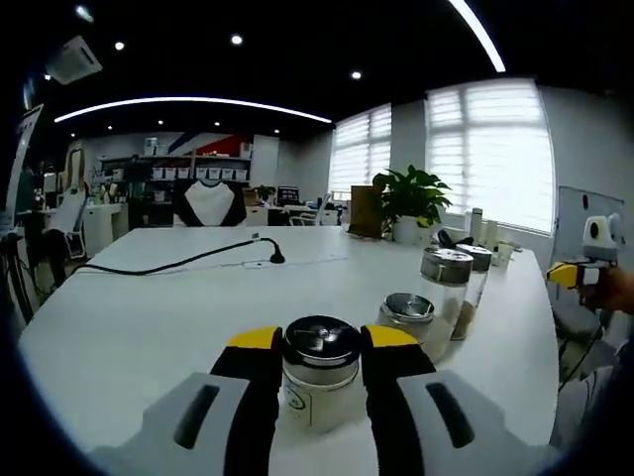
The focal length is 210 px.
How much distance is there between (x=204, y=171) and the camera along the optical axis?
400.2cm

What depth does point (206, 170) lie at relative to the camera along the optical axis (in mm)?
4023

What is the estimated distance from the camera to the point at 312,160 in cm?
490.2

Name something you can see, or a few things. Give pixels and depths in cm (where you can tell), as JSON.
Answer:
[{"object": "black cable", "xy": [179, 264]}, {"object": "potted plant", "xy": [411, 199], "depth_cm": 85.2}, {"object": "white table", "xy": [150, 327]}, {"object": "small glass seasoning bottle", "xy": [314, 394]}]

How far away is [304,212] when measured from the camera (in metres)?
3.147

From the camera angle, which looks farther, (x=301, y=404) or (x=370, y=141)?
(x=370, y=141)

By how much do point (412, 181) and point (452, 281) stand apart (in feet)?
2.748

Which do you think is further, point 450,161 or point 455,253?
point 450,161

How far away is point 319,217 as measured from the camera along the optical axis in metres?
2.685

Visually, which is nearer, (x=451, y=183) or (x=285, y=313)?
(x=285, y=313)

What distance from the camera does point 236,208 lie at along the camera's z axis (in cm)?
117.4

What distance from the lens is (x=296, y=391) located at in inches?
3.67

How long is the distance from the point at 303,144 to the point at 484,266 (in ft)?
18.718

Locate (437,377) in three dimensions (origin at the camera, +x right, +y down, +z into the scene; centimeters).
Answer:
(4.0, 5.0, 5.3)

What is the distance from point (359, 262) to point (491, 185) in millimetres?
2143

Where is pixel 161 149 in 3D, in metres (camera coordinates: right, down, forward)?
(-3.788, -2.020, 3.468)

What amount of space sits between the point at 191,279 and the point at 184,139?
5.305m

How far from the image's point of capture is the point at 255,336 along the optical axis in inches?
3.61
